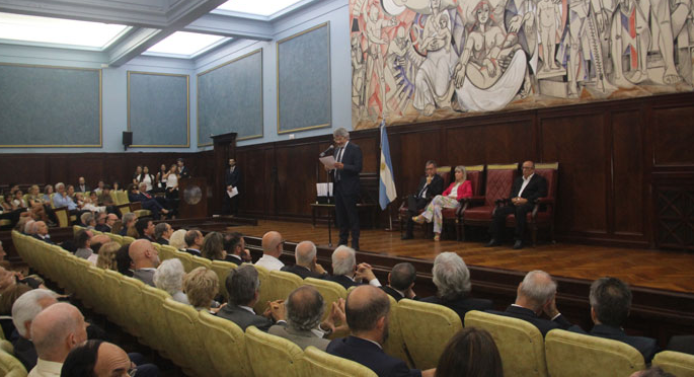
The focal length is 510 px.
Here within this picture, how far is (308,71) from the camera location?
1075 centimetres

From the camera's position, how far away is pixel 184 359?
2.97 m

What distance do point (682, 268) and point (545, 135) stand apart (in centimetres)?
264

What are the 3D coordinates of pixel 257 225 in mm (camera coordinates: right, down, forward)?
(-1820, 755, 10376)

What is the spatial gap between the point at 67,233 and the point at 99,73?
6.65 meters

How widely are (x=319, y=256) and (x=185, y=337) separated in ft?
10.4

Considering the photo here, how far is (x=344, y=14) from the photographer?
9743mm

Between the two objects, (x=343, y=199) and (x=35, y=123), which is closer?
(x=343, y=199)

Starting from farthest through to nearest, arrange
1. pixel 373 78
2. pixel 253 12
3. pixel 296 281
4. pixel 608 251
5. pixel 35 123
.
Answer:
pixel 35 123 → pixel 253 12 → pixel 373 78 → pixel 608 251 → pixel 296 281

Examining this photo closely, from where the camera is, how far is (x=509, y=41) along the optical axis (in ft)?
22.3

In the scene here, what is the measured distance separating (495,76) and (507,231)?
84.3 inches

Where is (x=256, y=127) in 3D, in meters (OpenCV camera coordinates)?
(-2.22, -1.51, 12.52)

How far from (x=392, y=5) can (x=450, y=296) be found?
22.6ft

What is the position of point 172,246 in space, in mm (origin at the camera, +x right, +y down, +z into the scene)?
(-1669, 558, 4872)

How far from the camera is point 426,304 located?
7.74ft

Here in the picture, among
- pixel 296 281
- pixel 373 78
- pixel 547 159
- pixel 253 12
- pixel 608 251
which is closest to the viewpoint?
pixel 296 281

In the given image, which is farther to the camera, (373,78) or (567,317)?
(373,78)

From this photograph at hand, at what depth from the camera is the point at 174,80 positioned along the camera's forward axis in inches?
589

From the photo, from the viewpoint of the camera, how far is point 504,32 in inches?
269

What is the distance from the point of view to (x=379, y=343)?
2038 mm

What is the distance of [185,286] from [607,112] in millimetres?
5157

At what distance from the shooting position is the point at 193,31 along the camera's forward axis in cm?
1099

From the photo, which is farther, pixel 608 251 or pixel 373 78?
pixel 373 78
